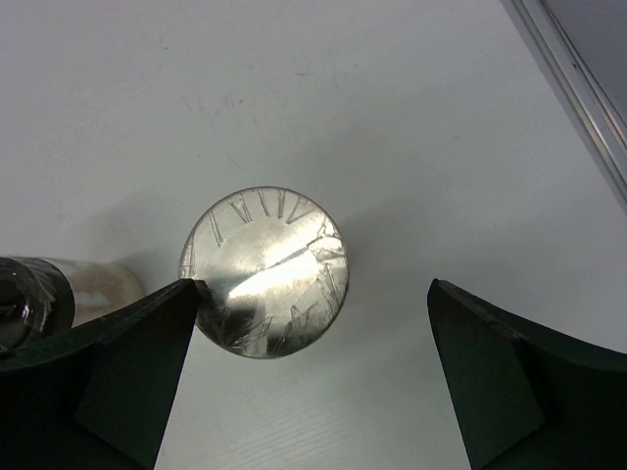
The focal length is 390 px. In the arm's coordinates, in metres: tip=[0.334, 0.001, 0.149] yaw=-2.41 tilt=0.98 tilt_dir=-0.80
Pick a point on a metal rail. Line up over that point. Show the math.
Metal rail: pixel (573, 88)
Spot straight below the gripper: (310, 287)
Error right in the image ≈ 0.208 m
Error up in the image ≈ 0.163 m
Image right, in the arm's axes = (cos(yaw), sin(yaw)) = (cos(-2.41), sin(-2.41)) = (-0.744, -0.668)
Image up, in the arm's axes = (-sin(yaw), cos(yaw)) = (0.668, -0.744)
Move = error right × image right + error up × image up = 0.208 × (-0.744, -0.668) + 0.163 × (0.668, -0.744) = (-0.046, -0.260) m
Goal = tip + move = (0.334, 0.001) + (-0.046, -0.260) = (0.288, -0.259) m
Distance to move = √((-0.046)² + (-0.260)²) = 0.264 m
Lined up before moving (within 0.02 m)? 0.264 ≥ 0.02, so no
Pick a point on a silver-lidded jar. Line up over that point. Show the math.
Silver-lidded jar: pixel (265, 284)
Spot straight below the gripper: (310, 287)
Error right in the image ≈ -0.016 m
Error up in the image ≈ 0.001 m
Image right, in the arm's axes = (cos(yaw), sin(yaw)) = (cos(-2.41), sin(-2.41)) = (-0.744, -0.668)
Image up, in the arm's axes = (-sin(yaw), cos(yaw)) = (0.668, -0.744)
Move = error right × image right + error up × image up = -0.016 × (-0.744, -0.668) + 0.001 × (0.668, -0.744) = (0.013, 0.010) m
Goal = tip + move = (0.334, 0.001) + (0.013, 0.010) = (0.347, 0.011) m
Distance to move = √(0.013² + 0.010²) = 0.016 m
Lined up before moving (within 0.02 m)? 0.016 < 0.02, so yes
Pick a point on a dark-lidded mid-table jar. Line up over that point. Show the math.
Dark-lidded mid-table jar: pixel (29, 294)
Spot straight below the gripper: (310, 287)
Error right in the image ≈ -0.151 m
Error up in the image ≈ -0.005 m
Image right, in the arm's axes = (cos(yaw), sin(yaw)) = (cos(-2.41), sin(-2.41)) = (-0.744, -0.668)
Image up, in the arm's axes = (-sin(yaw), cos(yaw)) = (0.668, -0.744)
Move = error right × image right + error up × image up = -0.151 × (-0.744, -0.668) + (-0.005) × (0.668, -0.744) = (0.109, 0.105) m
Goal = tip + move = (0.334, 0.001) + (0.109, 0.105) = (0.443, 0.106) m
Distance to move = √(0.109² + 0.105²) = 0.151 m
Lined up before moving (within 0.02 m)? 0.151 ≥ 0.02, so no
